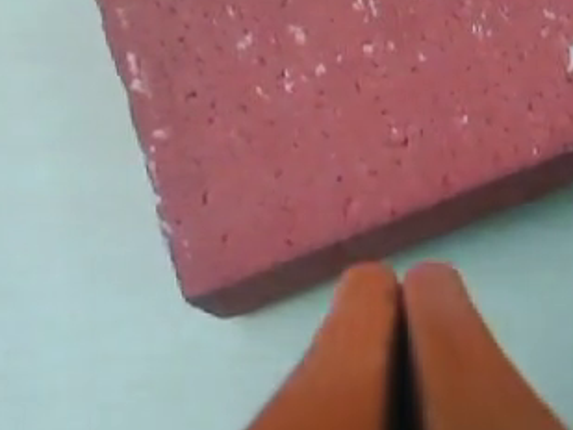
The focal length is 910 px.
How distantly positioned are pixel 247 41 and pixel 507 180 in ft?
0.244

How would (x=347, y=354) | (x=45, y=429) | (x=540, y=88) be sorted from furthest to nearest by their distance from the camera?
(x=45, y=429) > (x=540, y=88) > (x=347, y=354)

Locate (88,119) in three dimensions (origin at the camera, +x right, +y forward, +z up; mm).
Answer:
(-59, 281, 29)

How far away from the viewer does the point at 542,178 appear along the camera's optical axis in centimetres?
24.0

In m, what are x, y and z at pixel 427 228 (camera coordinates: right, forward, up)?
(0.038, 0.249, -0.004)

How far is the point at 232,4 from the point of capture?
9.11 inches

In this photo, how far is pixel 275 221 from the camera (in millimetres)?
224

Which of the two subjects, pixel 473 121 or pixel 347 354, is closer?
pixel 347 354

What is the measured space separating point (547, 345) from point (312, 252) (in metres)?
0.107

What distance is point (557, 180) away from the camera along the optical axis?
9.94 inches

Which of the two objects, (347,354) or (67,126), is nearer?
(347,354)

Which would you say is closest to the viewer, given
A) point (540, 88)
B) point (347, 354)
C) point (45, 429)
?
point (347, 354)

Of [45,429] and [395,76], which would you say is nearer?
[395,76]

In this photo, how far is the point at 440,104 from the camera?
0.222 metres

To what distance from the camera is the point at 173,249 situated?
0.736 feet

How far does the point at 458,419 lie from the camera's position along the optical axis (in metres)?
0.081

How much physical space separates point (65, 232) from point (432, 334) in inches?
7.59

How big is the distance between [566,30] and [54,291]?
6.17 inches

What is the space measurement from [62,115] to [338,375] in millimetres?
208

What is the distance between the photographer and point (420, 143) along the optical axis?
221mm

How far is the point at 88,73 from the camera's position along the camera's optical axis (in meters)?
0.285

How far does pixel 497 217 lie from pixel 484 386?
220mm

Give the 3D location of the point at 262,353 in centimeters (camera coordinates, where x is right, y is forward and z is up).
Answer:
(-0.6, 27.5, -3.9)
